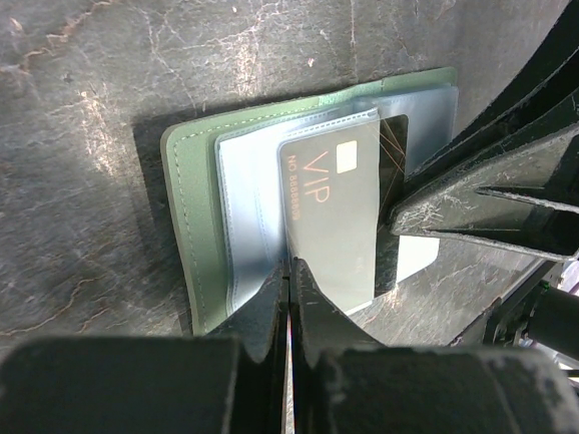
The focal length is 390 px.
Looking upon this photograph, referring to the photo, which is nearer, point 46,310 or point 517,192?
point 46,310

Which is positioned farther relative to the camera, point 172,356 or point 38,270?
point 38,270

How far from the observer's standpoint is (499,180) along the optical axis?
15.2 cm

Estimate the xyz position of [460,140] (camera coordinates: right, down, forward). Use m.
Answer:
(0.070, -0.031, 0.161)

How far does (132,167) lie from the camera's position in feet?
0.350

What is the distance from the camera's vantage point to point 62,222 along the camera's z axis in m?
0.099

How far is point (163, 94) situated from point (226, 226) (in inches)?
1.69

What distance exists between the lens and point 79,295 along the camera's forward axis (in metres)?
0.107

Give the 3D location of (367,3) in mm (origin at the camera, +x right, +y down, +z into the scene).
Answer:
(29, -80, 147)

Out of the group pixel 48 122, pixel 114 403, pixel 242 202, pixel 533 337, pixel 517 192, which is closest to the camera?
pixel 114 403

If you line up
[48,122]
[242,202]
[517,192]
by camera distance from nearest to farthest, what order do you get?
1. [48,122]
2. [242,202]
3. [517,192]

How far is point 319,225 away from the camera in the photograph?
0.147 metres

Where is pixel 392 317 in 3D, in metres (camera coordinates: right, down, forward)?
(0.062, 0.060, 0.234)

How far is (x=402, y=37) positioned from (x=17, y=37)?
0.457 feet

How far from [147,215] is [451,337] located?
282 millimetres

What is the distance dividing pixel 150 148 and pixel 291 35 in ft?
0.195

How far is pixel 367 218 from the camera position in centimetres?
15.9

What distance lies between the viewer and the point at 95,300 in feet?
0.363

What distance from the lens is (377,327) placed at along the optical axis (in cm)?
22.6

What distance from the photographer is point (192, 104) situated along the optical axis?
11.3cm

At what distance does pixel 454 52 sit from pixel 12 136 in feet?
0.630

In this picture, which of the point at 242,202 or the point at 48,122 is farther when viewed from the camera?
the point at 242,202

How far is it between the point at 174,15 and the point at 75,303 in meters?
0.081
